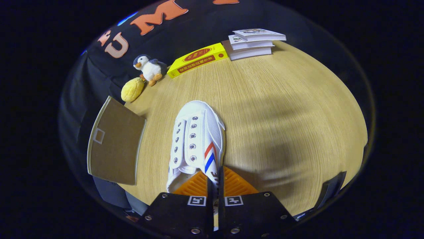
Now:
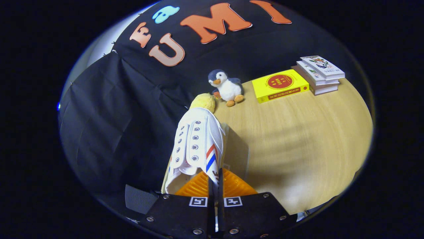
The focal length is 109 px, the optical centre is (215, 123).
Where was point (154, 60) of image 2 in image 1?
[108, 55]
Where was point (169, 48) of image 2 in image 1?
[118, 44]
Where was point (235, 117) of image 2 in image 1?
[149, 95]
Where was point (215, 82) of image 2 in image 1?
[136, 66]
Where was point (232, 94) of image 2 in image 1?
[151, 74]
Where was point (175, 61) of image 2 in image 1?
[121, 53]
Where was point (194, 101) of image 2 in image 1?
[125, 85]
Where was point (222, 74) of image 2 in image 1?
[143, 57]
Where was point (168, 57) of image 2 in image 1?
[117, 51]
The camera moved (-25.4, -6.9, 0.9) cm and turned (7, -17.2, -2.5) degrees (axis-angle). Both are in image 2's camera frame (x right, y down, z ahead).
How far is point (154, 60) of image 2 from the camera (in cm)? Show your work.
In image 1: (108, 55)
Lens distortion: too large to triangulate
Depth by eye ~ 66.4 cm
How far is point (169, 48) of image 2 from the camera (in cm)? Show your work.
In image 1: (118, 44)
Lens distortion: too large to triangulate
Depth by eye ~ 56.0 cm
